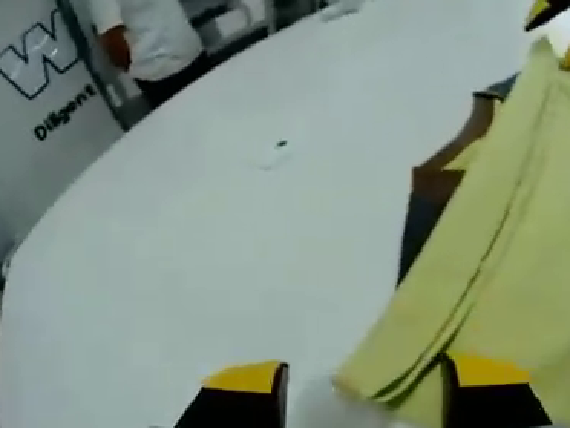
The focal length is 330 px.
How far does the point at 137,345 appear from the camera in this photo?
0.670ft

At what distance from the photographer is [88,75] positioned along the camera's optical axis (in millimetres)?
1857

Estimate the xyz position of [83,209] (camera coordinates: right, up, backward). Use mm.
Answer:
(-350, 7, -482)

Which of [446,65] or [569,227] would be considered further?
[446,65]

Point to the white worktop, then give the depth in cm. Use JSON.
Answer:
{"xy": [192, 258], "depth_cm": 24.5}

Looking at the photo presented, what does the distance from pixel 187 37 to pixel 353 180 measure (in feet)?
4.33

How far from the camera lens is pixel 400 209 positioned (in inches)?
7.41

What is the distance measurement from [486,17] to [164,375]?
2.109 feet

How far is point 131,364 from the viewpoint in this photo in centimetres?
19.5

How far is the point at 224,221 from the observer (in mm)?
261

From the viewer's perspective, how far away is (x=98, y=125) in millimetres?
2021

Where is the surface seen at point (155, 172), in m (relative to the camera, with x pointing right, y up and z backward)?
(-0.180, 0.055, -0.423)

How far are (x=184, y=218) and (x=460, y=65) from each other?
1.084 ft

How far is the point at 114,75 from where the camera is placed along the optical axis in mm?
1582

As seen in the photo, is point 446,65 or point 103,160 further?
point 103,160

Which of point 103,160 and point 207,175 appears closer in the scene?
point 207,175

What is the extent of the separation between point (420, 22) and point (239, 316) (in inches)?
22.69

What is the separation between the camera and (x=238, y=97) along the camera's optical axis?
0.51 metres
